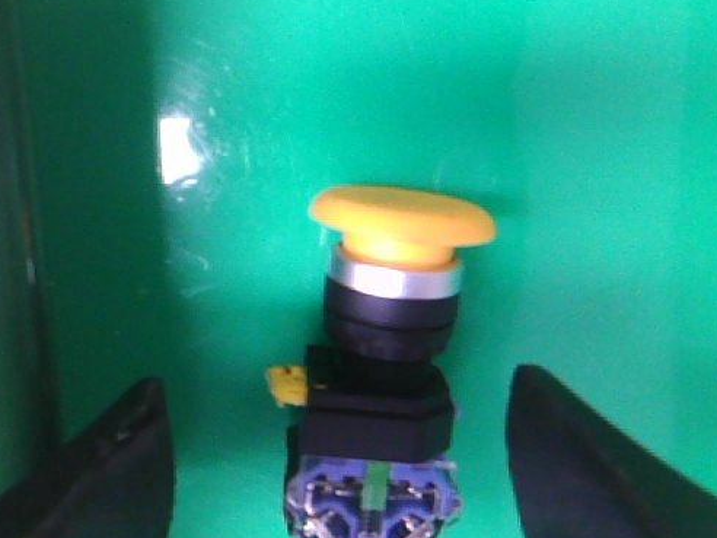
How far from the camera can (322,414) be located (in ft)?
0.406

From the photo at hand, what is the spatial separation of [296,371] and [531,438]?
0.053m

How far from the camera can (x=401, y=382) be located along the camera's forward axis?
12.9 cm

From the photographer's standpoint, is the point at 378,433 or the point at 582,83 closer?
the point at 378,433

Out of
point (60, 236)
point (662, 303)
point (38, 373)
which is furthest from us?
point (662, 303)

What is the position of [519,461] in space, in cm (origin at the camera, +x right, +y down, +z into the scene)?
(2.5, 2.9, 11.3)

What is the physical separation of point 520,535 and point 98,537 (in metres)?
0.106

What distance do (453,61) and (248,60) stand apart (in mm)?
43

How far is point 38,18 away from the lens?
0.430 ft

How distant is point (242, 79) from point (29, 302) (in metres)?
0.061

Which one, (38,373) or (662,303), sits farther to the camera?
(662,303)

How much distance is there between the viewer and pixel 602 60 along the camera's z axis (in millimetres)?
153

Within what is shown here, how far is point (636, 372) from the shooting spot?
166mm

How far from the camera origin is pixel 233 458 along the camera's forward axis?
0.503 ft

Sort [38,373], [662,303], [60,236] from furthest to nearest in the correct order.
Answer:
1. [662,303]
2. [60,236]
3. [38,373]

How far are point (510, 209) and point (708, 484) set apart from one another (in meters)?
0.080

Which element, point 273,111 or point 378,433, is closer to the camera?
point 378,433

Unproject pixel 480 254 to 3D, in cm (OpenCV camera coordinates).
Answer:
(2.6, -0.3, 15.4)

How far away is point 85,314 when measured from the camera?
14.4cm

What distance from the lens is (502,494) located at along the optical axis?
0.161 meters

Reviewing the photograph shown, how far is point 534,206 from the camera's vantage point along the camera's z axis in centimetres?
15.6

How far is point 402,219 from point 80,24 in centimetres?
7.2

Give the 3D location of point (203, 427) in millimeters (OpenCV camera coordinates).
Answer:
(-33, 33, 151)
